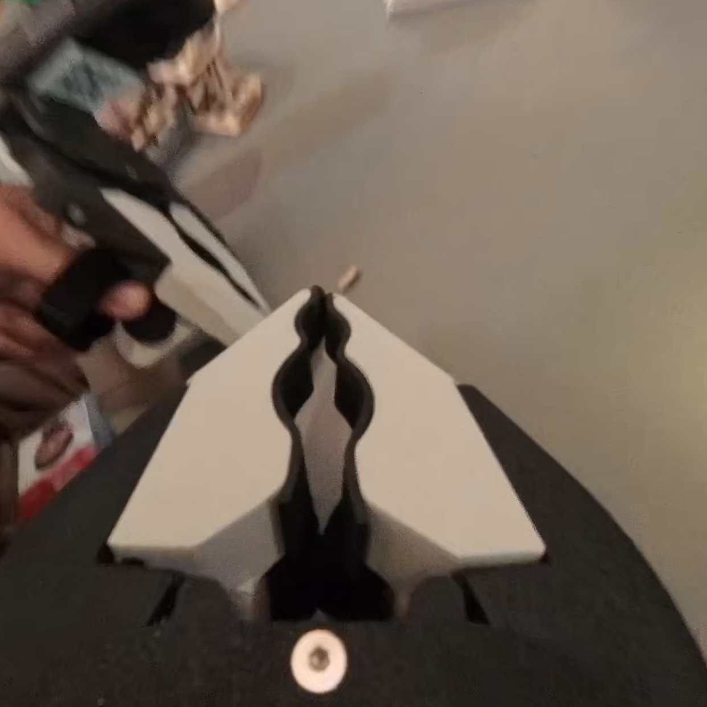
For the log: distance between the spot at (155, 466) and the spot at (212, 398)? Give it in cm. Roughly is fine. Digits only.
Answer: 2
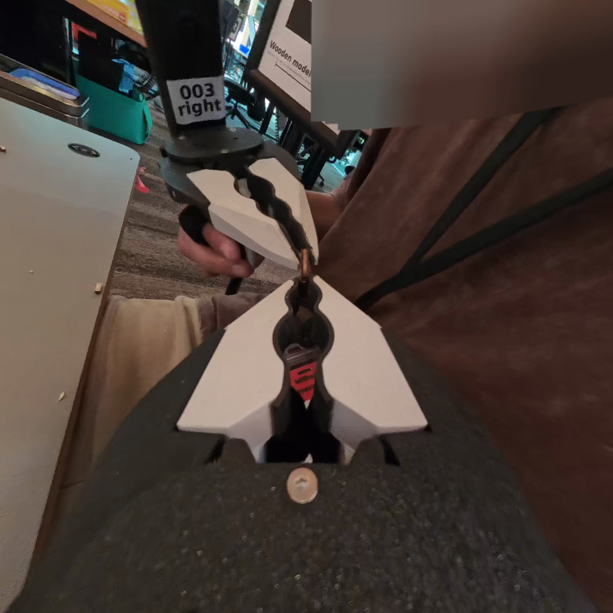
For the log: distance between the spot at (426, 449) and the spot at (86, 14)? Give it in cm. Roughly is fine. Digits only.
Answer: 171
